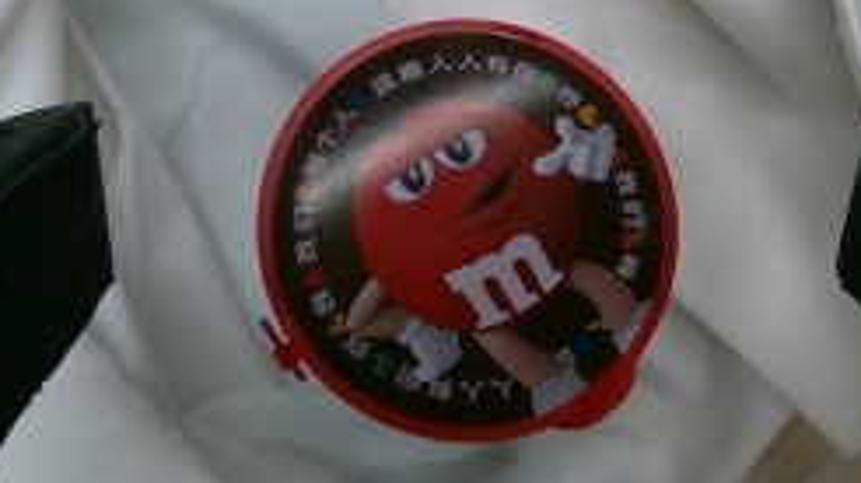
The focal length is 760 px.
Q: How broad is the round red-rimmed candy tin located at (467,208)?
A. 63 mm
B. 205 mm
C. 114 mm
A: A.
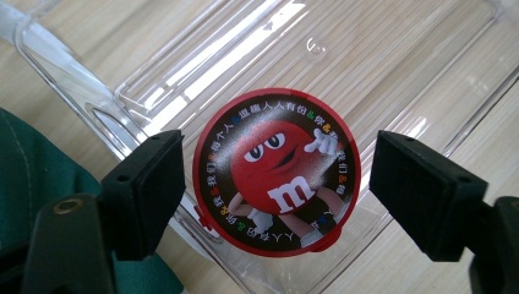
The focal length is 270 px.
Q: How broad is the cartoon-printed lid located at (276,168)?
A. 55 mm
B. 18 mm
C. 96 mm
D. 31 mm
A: A.
